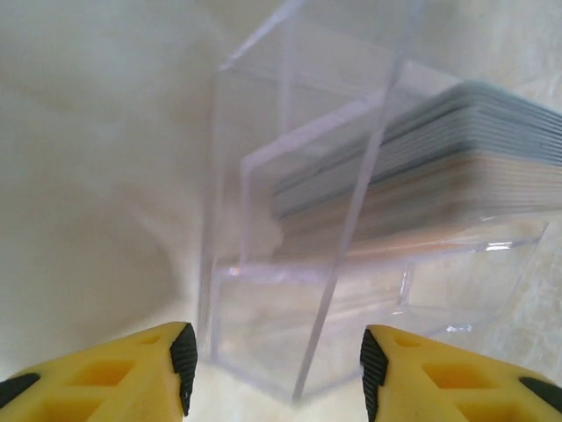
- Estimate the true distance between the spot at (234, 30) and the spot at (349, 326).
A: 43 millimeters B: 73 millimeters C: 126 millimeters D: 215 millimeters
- C: 126 millimeters
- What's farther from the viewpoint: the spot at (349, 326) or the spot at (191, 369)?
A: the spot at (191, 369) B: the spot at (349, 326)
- B: the spot at (349, 326)
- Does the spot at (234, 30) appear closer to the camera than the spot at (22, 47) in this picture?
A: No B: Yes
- A: No
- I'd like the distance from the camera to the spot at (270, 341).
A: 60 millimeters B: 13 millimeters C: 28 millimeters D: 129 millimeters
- D: 129 millimeters
